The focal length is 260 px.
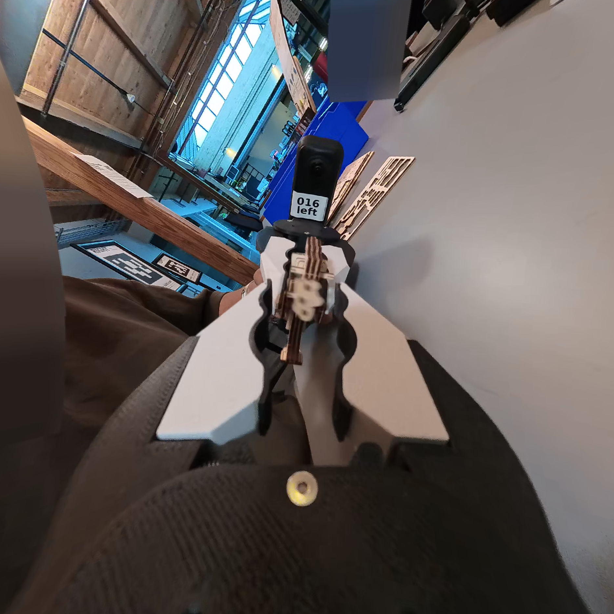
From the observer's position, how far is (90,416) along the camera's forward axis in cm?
23.5

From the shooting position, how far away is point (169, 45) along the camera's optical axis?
172.71 inches

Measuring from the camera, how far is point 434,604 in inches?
1.49

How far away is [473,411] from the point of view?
0.226 ft

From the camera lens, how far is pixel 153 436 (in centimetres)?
6.2

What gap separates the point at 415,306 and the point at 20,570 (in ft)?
0.989

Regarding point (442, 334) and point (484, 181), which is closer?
point (442, 334)

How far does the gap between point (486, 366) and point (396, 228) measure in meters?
0.184

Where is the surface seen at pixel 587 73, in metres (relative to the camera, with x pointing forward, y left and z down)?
(0.176, -0.186, -0.155)

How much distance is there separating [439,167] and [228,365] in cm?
29.6

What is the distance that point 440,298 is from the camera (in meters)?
0.181

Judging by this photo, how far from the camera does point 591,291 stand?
0.375ft

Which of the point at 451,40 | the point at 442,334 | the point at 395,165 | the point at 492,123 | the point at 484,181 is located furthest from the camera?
the point at 451,40

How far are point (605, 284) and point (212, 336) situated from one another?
0.528ft

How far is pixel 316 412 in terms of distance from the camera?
0.759 ft

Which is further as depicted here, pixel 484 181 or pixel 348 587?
pixel 484 181

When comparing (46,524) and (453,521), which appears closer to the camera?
(453,521)

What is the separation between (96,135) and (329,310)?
5570 millimetres

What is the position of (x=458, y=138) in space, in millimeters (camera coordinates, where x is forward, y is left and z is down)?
(269, -154, -171)

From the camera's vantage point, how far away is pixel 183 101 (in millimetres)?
4892

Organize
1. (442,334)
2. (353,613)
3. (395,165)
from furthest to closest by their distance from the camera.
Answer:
1. (395,165)
2. (442,334)
3. (353,613)

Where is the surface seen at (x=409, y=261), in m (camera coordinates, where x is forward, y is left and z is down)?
(0.232, -0.090, -0.040)
